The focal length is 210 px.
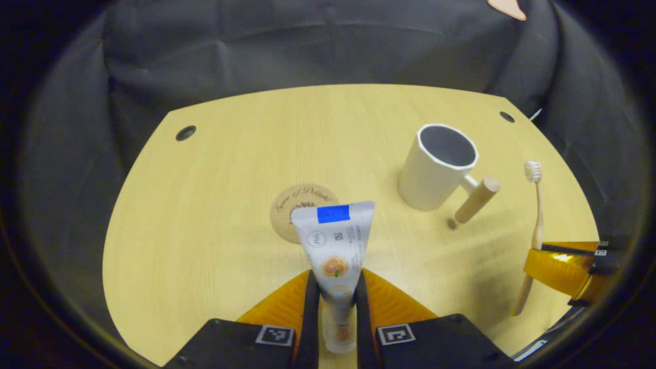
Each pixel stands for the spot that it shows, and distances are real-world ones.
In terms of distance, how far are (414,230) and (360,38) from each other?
631 mm

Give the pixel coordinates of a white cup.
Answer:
(437, 166)

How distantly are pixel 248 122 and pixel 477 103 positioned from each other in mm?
694

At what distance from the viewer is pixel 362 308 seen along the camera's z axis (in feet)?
0.300

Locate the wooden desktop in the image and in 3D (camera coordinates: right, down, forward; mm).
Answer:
(230, 153), at (-195, -69, 383)

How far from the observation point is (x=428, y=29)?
0.435 m

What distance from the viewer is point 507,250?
0.740 feet

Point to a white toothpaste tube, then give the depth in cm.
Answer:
(335, 245), 10.1 cm

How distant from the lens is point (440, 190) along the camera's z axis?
0.241 m

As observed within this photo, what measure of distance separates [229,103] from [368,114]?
40.2 cm

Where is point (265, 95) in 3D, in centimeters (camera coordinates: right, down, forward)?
(-18.5, -28.9, 53.9)

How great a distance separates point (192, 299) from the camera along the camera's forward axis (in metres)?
0.199

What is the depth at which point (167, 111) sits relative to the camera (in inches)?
24.79

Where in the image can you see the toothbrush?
[537, 237]

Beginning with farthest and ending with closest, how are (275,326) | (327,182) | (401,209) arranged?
(327,182), (401,209), (275,326)

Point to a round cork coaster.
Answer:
[292,205]

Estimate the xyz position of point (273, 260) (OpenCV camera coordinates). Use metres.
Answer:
(-0.070, 0.110, 0.246)

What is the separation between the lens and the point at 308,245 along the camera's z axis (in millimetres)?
101

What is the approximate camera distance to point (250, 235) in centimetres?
26.9

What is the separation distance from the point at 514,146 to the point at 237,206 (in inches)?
25.45

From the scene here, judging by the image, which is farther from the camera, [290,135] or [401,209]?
[290,135]

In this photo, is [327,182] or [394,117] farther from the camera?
[394,117]
